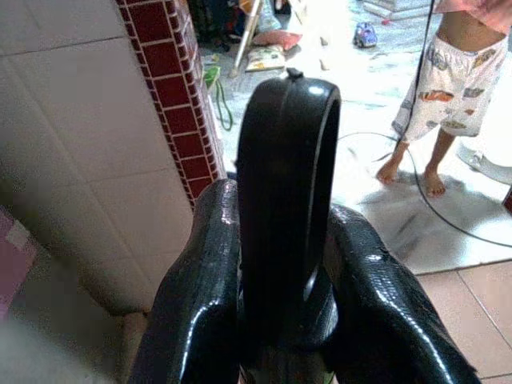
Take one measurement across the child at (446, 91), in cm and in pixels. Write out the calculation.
Actual size ≈ 21.6 cm
Edge pixels: (419, 81), (487, 106)
Size in the image = √((487 − 419)² + (106 − 81)²) = 72 px
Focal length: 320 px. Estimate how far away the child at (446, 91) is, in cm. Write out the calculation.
Distance = focal length × actual size / size in the image = 320 × 21.6 / 72 = 96.0 cm
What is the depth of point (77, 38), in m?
0.45
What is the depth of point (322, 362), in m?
0.07
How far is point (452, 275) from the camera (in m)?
0.93
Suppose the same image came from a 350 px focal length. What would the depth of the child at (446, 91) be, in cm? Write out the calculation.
Distance = focal length × actual size / size in the image = 350 × 21.6 / 72 = 105.0 cm
